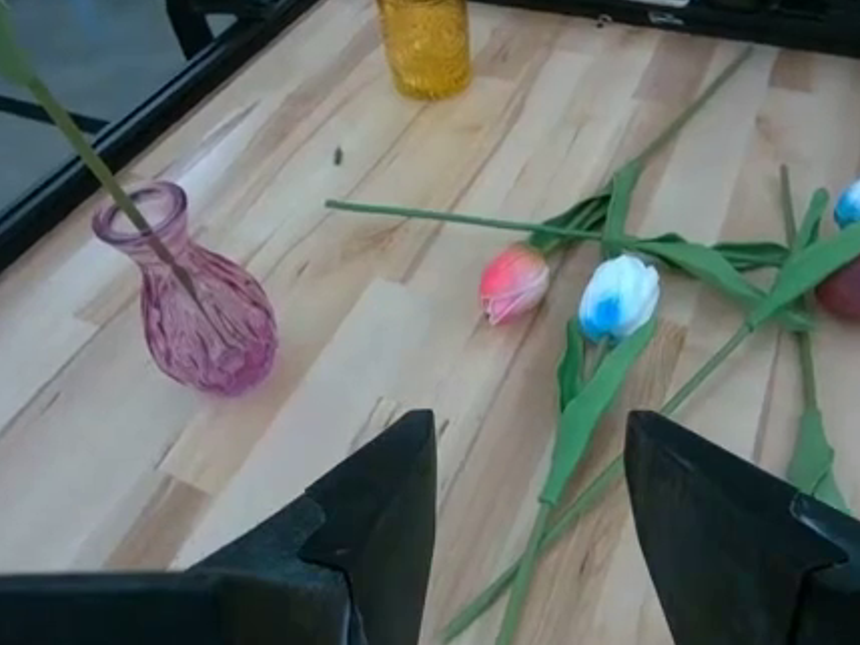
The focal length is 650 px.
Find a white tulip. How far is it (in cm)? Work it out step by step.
Position in the image: (622, 291)
Edge pixels: (601, 337), (638, 261)
Apparent size = √((638 - 601)² + (337 - 261)²) = 85 px
True size ≈ 4.3 cm
Depth = focal length · true size / apparent size = 650 · 4.3 / 85 = 32.9 cm
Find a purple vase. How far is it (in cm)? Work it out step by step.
Position in the image: (209, 331)
Edge pixels: (139, 186), (242, 392)
Apparent size = √((242 - 139)² + (392 - 186)²) = 230 px
True size ≈ 10.7 cm
Depth = focal length · true size / apparent size = 650 · 10.7 / 230 = 30.2 cm
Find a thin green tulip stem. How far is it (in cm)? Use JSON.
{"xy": [516, 603], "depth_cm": 26.4}
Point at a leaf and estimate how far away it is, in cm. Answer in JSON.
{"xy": [596, 395], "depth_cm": 30.0}
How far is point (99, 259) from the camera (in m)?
0.408
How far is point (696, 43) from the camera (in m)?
0.510
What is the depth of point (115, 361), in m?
0.357
